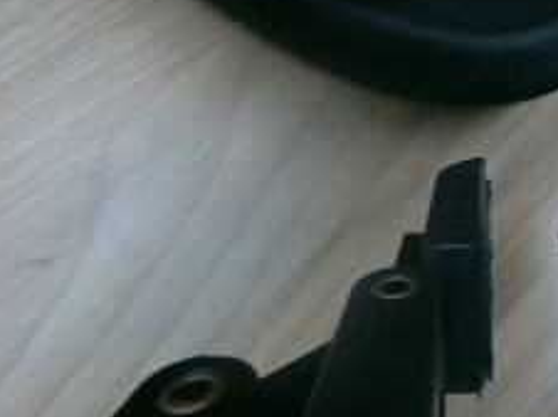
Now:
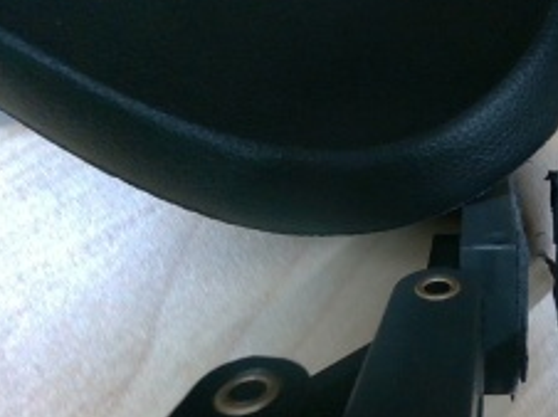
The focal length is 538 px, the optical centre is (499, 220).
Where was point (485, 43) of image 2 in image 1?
out of view
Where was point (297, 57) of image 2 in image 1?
out of view
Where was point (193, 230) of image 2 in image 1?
[260, 56]
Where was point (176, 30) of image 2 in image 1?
out of view
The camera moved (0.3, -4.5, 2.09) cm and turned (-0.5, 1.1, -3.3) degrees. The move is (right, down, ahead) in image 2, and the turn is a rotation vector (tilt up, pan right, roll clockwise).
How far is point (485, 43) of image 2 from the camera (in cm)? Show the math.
Match in image 1: out of view, so can't triangulate
Estimated depth ≈ 7.4 cm
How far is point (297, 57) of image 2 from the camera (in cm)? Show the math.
Match in image 1: out of view, so can't triangulate
Estimated depth ≈ 7.7 cm
